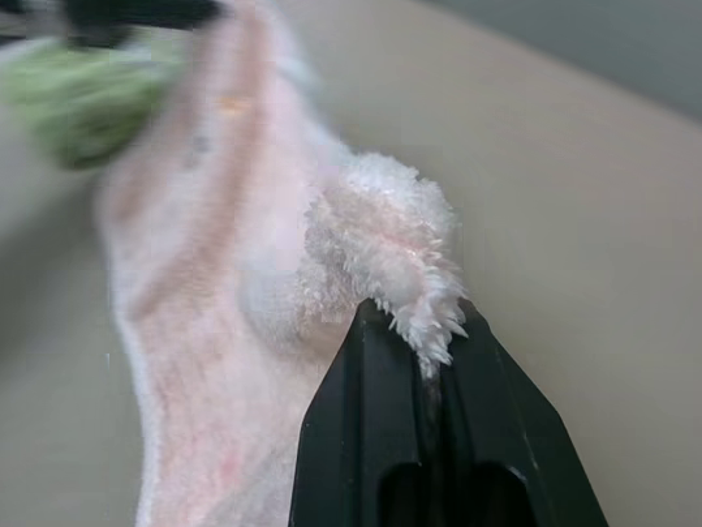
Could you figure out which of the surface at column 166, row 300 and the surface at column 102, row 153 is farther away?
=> The surface at column 102, row 153.
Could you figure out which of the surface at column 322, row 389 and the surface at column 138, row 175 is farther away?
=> The surface at column 138, row 175.
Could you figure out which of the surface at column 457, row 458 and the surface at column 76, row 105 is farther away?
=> The surface at column 76, row 105.
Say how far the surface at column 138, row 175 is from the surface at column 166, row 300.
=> Approximately 0.16 meters.
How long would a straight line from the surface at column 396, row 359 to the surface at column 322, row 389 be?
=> Approximately 0.01 meters.
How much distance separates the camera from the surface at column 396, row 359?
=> Approximately 0.07 meters.
